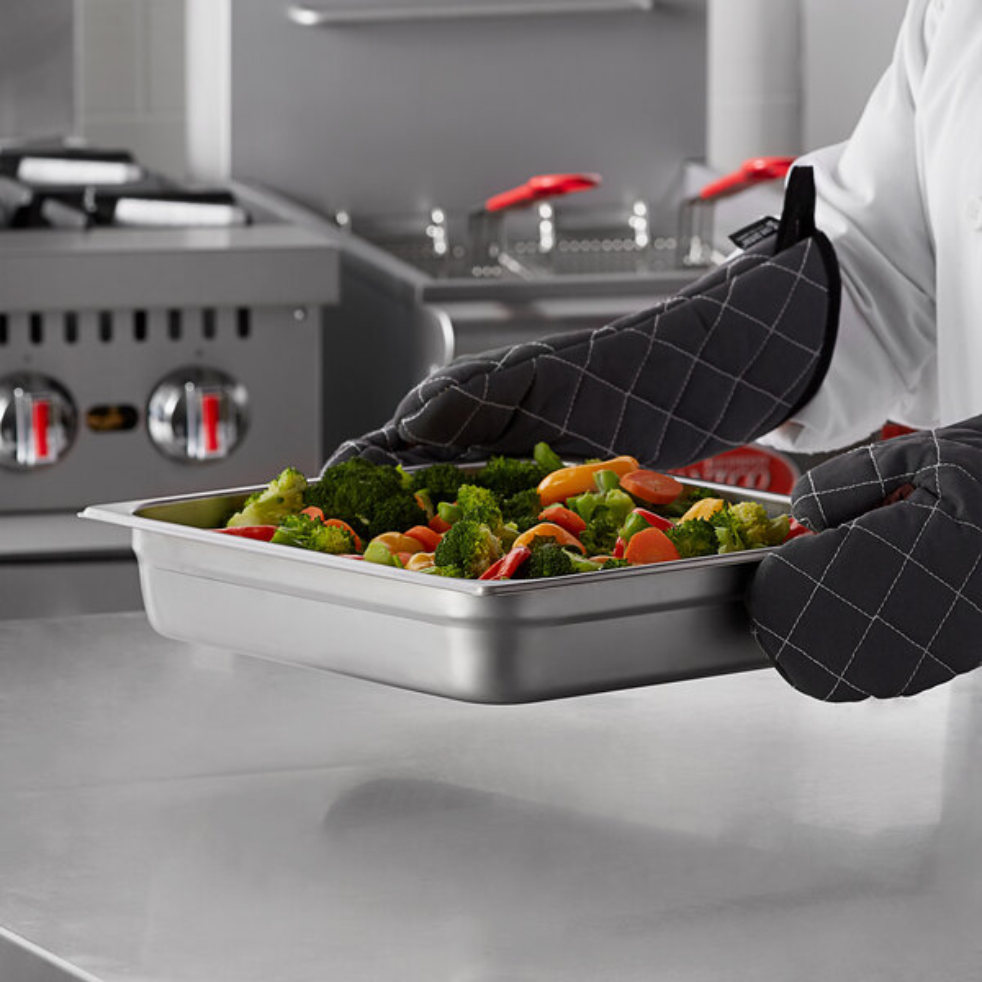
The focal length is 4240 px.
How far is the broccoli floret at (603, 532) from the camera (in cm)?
224.8
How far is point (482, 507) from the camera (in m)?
2.18
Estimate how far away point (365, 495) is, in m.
2.31
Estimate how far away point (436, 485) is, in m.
2.40
